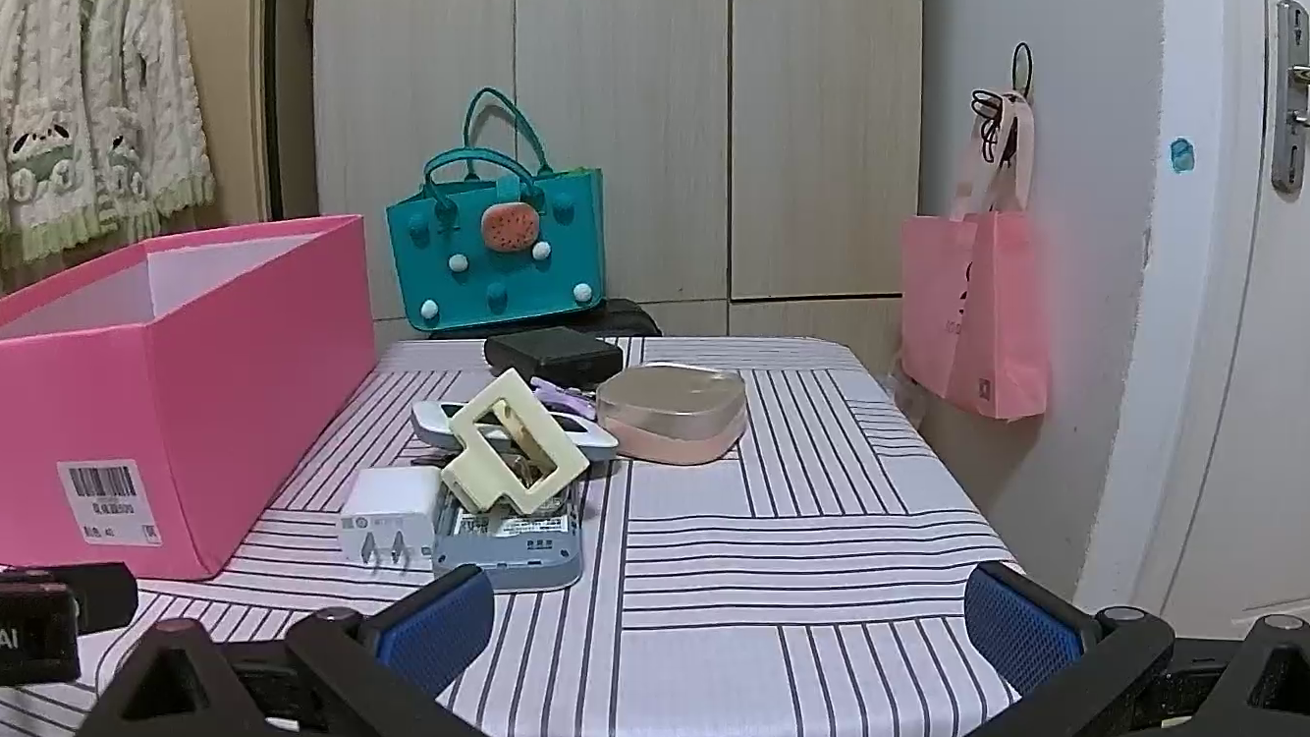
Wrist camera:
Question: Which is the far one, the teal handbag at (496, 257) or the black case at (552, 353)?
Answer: The teal handbag is deeper.

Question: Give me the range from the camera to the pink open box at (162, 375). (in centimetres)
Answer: Roughly 21.2 centimetres.

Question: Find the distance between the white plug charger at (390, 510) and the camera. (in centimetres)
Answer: Its depth is about 27.0 centimetres.

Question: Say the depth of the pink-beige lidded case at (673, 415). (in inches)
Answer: It's roughly 14.3 inches from the lens.

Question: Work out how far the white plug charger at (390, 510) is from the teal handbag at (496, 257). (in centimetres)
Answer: My estimate is 81.8 centimetres.

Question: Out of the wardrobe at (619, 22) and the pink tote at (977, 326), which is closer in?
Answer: The pink tote, I think.

